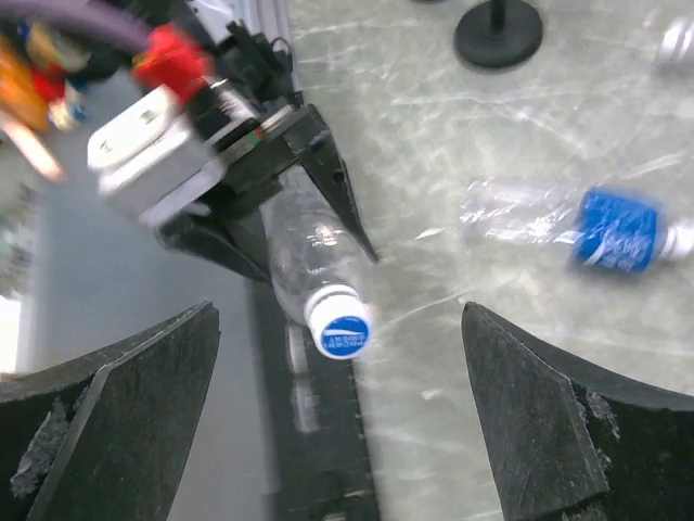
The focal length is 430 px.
[INFO] the blue-label bottle at pixel [586, 228] distance from lens: 40 cm
[INFO] how much farther the spot at [310, 248] is than the spot at [598, 459]: 18 cm
[INFO] the blue-label bottle at pixel [586, 228] → the spot at [598, 459] length: 38 cm
[INFO] distance from camera to the spot at [504, 488]: 11 cm
[INFO] distance camera to the spot at [490, 495]: 40 cm
[INFO] the spot at [541, 244] depth value: 45 cm
[INFO] range to the spot at [645, 100]: 47 cm
